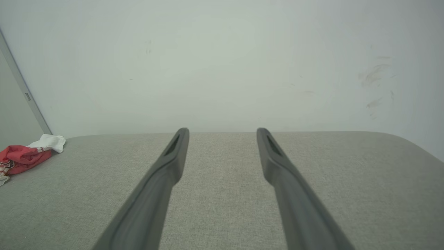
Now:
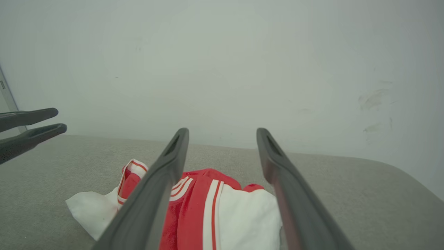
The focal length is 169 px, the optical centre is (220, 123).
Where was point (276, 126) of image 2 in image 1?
[282, 110]
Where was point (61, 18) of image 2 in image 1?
[75, 29]
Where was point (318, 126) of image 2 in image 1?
[322, 106]
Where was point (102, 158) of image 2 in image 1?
[130, 149]
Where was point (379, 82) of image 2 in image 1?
[377, 58]
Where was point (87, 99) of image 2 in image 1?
[105, 102]
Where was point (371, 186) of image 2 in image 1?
[371, 152]
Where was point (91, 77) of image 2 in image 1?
[108, 81]
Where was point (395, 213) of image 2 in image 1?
[393, 172]
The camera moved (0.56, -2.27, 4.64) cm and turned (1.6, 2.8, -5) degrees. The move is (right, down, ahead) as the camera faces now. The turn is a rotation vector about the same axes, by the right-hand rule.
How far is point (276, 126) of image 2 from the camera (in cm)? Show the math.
In image 1: (282, 110)
Lens distortion: small
Without the rotation = (282, 110) rotated by (-1.6, -2.8, 5) degrees = (273, 120)
Parallax in y = 120 - 126 = -6 px, too small to triangulate
Depth by eye: about 56.3 cm
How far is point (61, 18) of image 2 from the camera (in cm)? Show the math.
In image 1: (75, 29)
Lens distortion: too large to triangulate
Depth by eye: about 55.9 cm
